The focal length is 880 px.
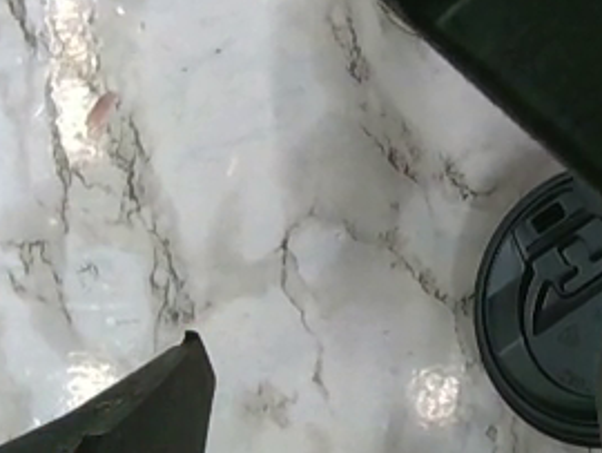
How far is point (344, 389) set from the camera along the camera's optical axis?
0.936 feet

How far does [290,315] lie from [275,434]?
3.9 centimetres

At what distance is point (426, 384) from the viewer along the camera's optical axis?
11.19 inches

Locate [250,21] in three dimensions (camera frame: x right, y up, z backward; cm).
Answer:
(-1.5, 6.5, -28.4)

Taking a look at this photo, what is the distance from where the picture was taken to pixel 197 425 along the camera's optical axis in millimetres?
144

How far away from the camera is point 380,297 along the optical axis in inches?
11.19

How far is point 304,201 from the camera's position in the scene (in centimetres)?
28.4

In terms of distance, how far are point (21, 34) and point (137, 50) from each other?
0.035 metres

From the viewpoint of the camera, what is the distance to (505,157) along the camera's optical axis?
11.11 inches

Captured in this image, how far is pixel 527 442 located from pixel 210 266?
11.9 cm

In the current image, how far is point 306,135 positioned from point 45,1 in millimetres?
89

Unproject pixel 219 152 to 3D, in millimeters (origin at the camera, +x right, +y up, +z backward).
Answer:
(-25, 23, -285)

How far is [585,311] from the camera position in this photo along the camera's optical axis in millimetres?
275

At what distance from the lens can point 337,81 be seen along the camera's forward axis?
0.283 metres

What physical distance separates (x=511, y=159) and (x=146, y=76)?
0.119 meters

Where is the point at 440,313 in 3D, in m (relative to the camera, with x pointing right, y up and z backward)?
(0.046, -0.029, -0.284)

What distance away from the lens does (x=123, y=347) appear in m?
0.287

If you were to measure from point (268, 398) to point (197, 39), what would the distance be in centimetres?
11.6
